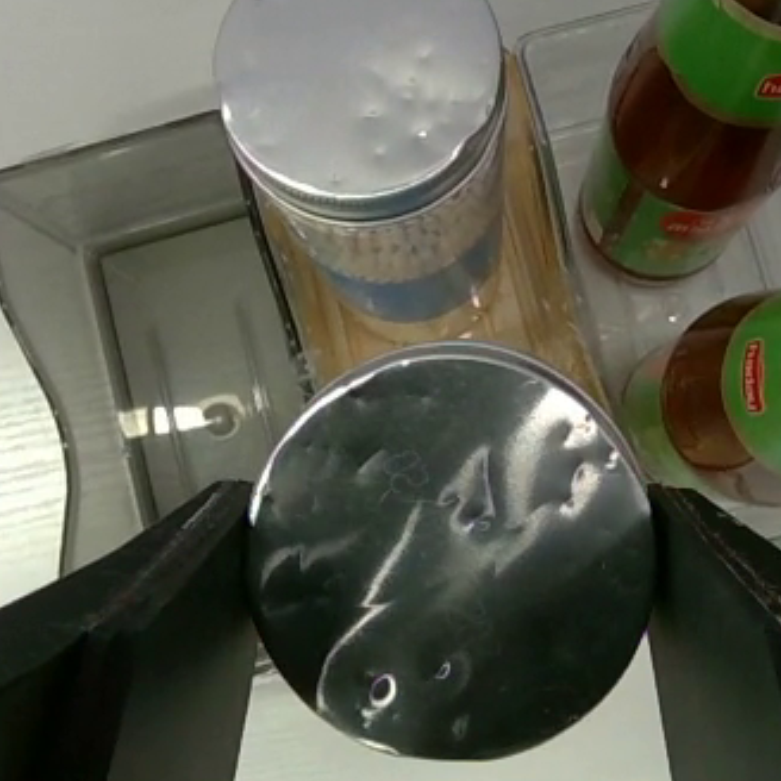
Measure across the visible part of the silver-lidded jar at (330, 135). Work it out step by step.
Real size ≈ 5.2 cm
Edges: (229, 135), (501, 135)
Apparent size = 501 - 229 = 272 px
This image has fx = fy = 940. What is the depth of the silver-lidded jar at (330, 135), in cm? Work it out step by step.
Distance from the camera = focal length × real size / apparent size = 940 × 5.2 / 272 = 18.0 cm
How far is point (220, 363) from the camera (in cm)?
32.7
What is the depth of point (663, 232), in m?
0.263
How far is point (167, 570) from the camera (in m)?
0.104
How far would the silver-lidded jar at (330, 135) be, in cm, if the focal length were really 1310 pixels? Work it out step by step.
Distance from the camera = focal length × real size / apparent size = 1310 × 5.2 / 272 = 25.0 cm
